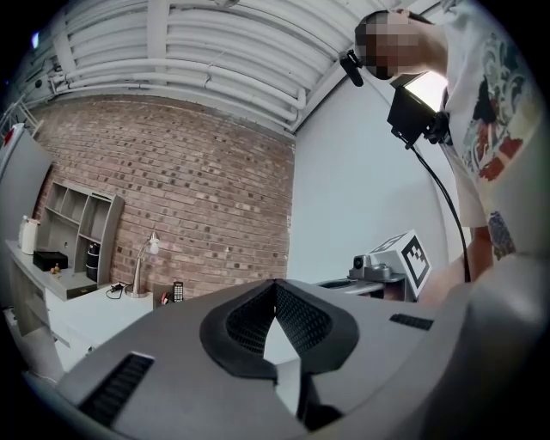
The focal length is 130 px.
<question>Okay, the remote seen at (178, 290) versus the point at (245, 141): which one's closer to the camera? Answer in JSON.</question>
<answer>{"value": "remote seen at (178, 290)"}</answer>
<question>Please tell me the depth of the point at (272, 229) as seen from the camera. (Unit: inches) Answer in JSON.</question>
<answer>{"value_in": 44.3}</answer>
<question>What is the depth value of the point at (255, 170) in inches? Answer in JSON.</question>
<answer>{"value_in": 46.1}</answer>
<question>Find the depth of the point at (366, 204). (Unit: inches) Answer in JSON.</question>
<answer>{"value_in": 26.8}</answer>
